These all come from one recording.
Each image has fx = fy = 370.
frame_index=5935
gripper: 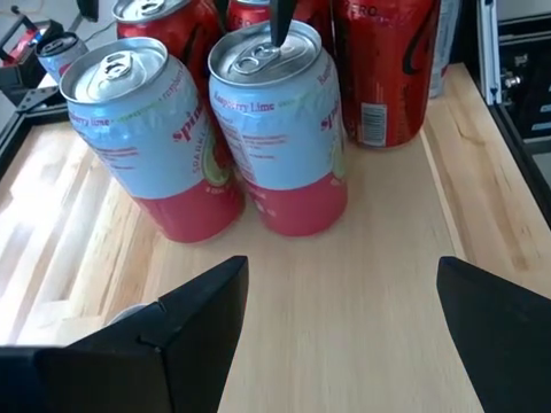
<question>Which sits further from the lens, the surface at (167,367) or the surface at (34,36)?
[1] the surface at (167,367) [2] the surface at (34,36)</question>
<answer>[2] the surface at (34,36)</answer>
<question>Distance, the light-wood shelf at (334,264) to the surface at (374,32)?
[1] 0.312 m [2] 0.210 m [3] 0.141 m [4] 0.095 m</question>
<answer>[3] 0.141 m</answer>
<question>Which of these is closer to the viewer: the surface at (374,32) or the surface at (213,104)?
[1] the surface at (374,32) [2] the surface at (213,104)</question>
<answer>[2] the surface at (213,104)</answer>
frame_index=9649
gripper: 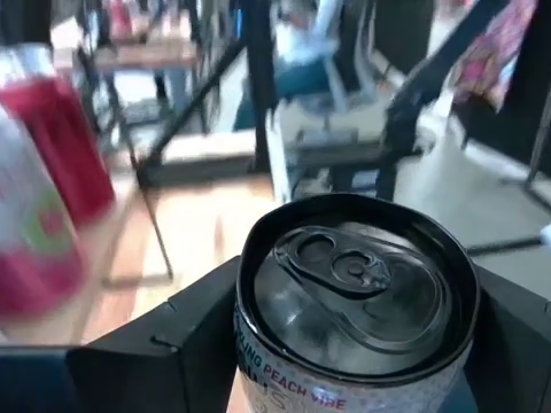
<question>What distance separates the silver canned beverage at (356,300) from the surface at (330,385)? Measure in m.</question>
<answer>0.018 m</answer>
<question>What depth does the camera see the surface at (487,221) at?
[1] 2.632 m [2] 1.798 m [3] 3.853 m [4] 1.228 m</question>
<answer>[2] 1.798 m</answer>
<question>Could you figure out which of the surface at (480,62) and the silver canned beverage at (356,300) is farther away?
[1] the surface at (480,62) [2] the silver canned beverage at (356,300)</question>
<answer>[1] the surface at (480,62)</answer>
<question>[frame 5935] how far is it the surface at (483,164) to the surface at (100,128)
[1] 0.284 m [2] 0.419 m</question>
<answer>[2] 0.419 m</answer>
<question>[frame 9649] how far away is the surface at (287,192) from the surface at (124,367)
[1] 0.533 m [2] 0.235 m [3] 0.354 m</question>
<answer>[1] 0.533 m</answer>
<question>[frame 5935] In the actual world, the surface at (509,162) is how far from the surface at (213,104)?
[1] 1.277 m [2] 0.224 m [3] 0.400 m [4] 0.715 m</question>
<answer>[3] 0.400 m</answer>
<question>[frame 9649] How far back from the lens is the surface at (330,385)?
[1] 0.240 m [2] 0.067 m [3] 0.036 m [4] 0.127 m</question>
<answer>[2] 0.067 m</answer>
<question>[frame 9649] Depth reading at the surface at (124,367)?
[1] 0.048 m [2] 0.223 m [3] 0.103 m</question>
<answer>[1] 0.048 m</answer>
